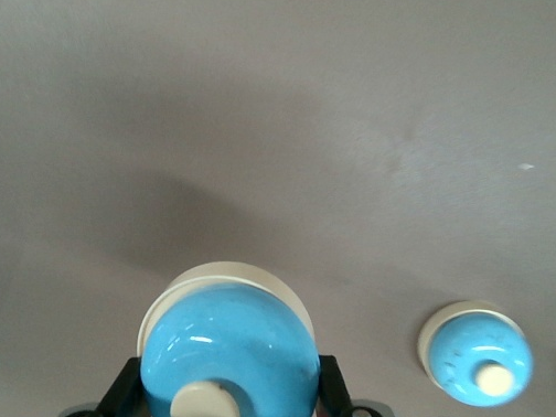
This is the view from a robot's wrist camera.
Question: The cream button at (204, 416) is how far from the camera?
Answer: Roughly 11.5cm

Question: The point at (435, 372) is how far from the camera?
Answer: Roughly 27.2cm

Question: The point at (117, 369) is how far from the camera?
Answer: Roughly 30.3cm

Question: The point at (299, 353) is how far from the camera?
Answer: Roughly 12.9cm

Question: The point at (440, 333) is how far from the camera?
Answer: Roughly 27.3cm

